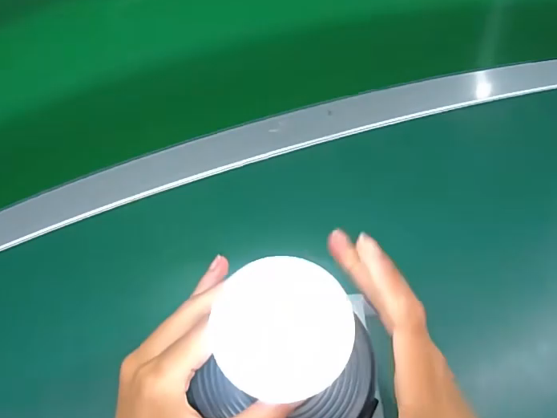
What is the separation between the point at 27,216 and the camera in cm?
37.9

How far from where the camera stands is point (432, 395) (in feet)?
0.707

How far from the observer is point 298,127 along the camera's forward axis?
17.47 inches

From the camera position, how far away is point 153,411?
0.203 metres

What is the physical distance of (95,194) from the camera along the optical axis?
1.288 feet

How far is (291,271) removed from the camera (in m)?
0.210

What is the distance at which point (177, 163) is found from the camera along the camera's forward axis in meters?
0.412

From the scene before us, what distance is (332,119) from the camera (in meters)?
0.452
